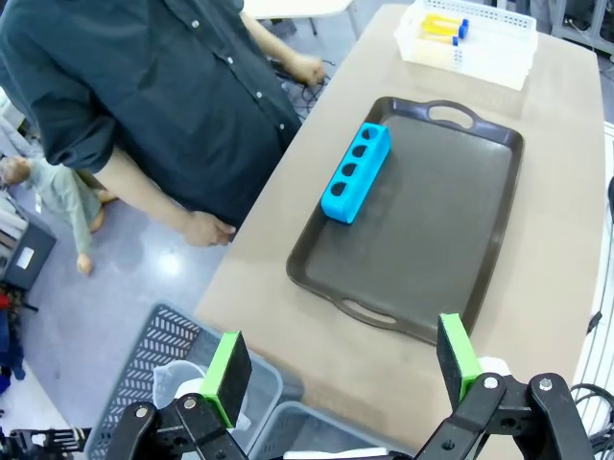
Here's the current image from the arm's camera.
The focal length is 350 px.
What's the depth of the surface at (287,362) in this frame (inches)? Roughly 19.5 in.
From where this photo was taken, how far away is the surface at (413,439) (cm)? 40.1 cm or so.
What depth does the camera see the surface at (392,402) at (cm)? I'd estimate 43.2 cm.
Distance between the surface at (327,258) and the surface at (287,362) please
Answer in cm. Roughly 17.2 cm in a straight line.
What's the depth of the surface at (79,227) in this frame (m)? About 1.879 m from the camera.
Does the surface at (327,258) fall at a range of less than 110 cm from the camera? yes
